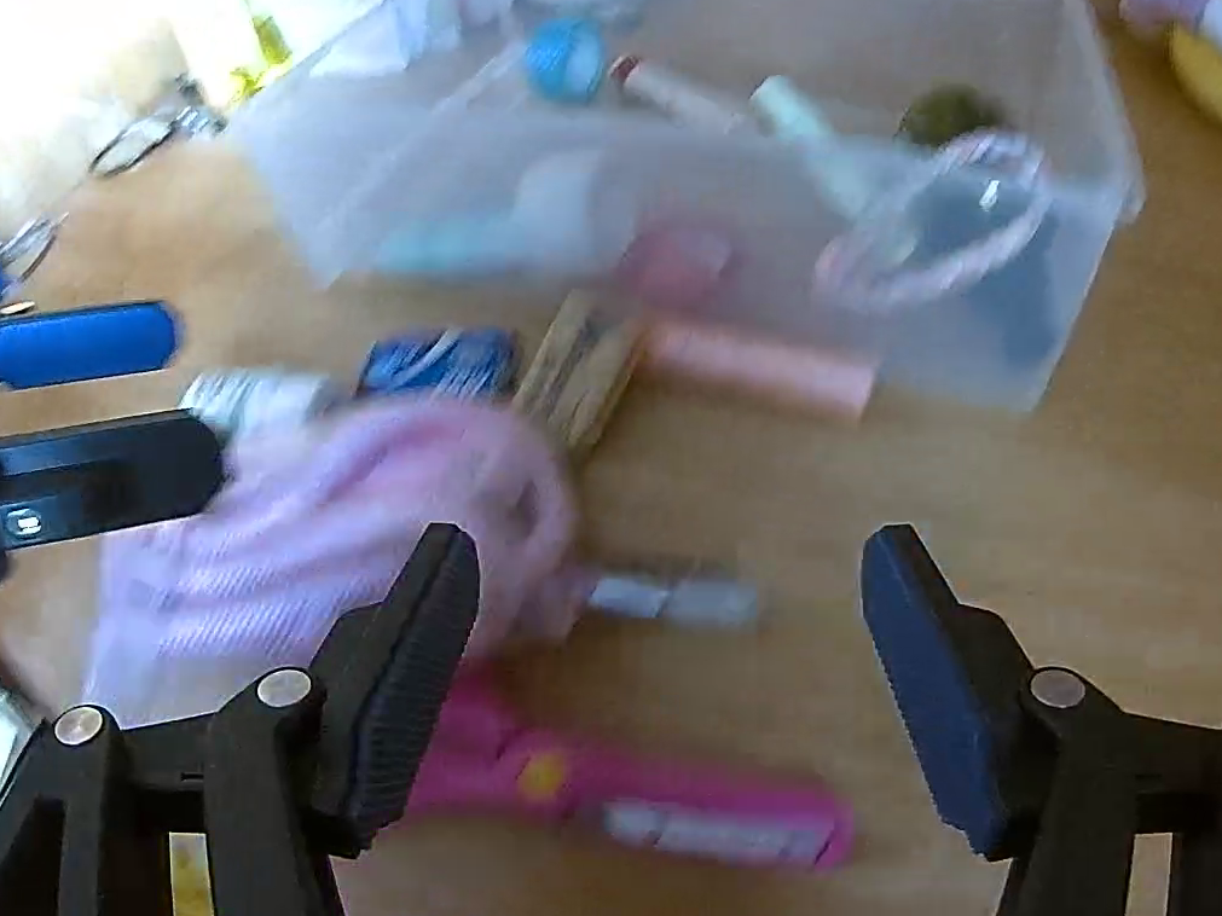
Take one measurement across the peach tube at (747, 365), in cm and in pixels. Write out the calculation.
True span: about 6.2 cm
Endpoints: (644, 341), (872, 395)
Span in pixels = sqrt((872 - 644)^2 + (395 - 341)^2) = 234 px
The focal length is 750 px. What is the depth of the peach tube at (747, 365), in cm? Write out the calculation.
Distance from the camera = focal length * true span / span in pixels = 750 * 6.2 / 234 = 19.9 cm
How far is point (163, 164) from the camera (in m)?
0.38
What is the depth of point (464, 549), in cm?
10.7
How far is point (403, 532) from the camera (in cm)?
14.1
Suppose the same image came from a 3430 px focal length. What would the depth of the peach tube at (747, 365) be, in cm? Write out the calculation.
Distance from the camera = focal length * true span / span in pixels = 3430 * 6.2 / 234 = 90.9 cm
